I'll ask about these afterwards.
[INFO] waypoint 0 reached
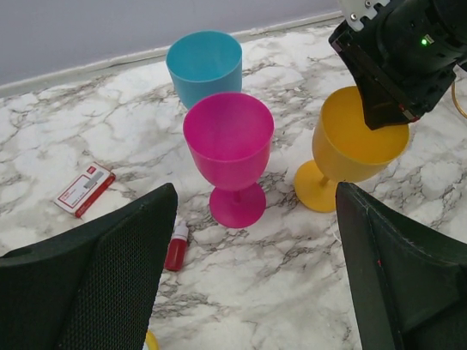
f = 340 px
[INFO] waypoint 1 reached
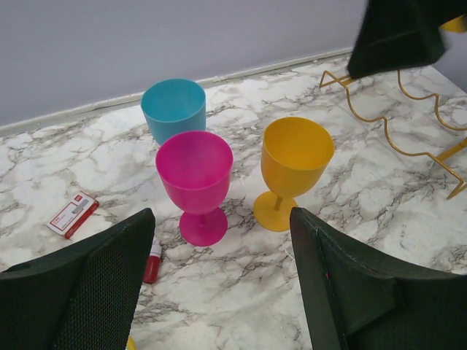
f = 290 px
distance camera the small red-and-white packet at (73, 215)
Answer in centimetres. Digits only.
43.1

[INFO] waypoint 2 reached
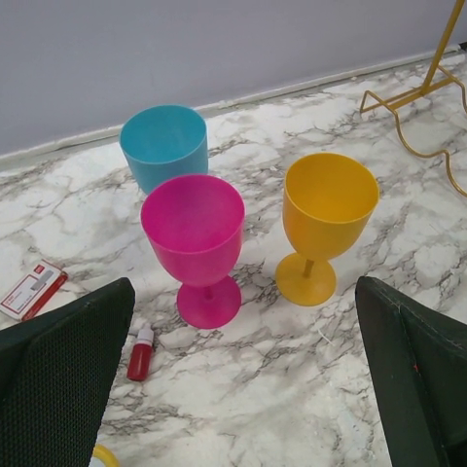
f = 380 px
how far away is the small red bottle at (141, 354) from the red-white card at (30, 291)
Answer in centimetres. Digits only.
15.4

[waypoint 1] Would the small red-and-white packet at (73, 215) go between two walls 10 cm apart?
Yep

